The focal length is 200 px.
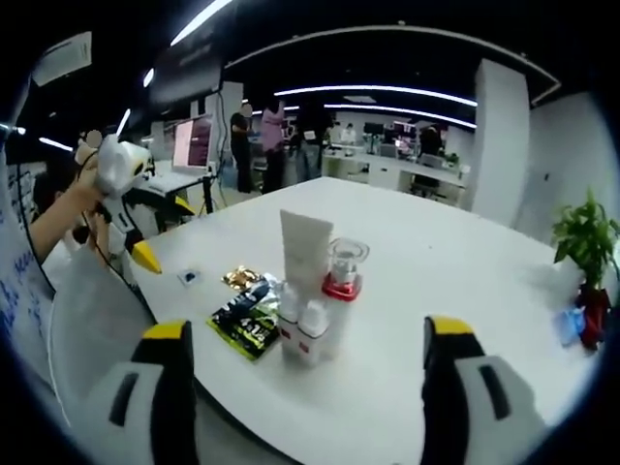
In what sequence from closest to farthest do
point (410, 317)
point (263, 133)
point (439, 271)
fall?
point (410, 317) < point (439, 271) < point (263, 133)

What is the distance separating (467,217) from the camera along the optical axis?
768 millimetres

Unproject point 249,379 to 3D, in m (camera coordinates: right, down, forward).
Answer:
(-0.075, 0.187, 0.200)

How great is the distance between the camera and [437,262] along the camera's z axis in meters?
0.445

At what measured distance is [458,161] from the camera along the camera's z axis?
3.610m

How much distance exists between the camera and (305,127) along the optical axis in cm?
235.0

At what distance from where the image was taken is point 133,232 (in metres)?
0.195

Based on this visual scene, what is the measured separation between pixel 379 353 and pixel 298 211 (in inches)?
21.61

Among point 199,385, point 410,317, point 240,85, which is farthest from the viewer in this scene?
point 240,85

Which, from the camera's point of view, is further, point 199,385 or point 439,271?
point 439,271

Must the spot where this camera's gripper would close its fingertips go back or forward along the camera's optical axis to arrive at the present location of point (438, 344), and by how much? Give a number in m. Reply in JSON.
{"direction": "back", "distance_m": 0.056}

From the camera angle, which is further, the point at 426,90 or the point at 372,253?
the point at 426,90

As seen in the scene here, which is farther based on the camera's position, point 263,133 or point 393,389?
point 263,133

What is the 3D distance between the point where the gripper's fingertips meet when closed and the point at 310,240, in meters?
0.086

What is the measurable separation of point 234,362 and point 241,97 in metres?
5.152

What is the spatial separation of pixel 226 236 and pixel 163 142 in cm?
445.7

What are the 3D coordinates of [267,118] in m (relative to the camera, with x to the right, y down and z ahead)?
(-0.567, -1.568, 2.481)

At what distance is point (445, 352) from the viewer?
2.55 inches

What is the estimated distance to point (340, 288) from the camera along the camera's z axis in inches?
7.52

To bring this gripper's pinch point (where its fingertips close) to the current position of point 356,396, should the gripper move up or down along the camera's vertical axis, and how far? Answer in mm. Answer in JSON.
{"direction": "down", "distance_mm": 145}

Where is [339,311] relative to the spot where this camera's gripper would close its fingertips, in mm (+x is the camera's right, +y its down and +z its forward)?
(20, 26, 67)

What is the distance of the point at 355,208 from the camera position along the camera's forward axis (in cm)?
75.6

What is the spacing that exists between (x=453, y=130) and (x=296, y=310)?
208.46 inches

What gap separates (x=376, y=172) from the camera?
2261 millimetres

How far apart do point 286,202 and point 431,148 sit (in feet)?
11.863

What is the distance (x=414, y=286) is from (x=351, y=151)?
107.92 inches

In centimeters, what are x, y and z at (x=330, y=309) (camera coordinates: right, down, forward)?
(2.2, 7.9, 19.5)
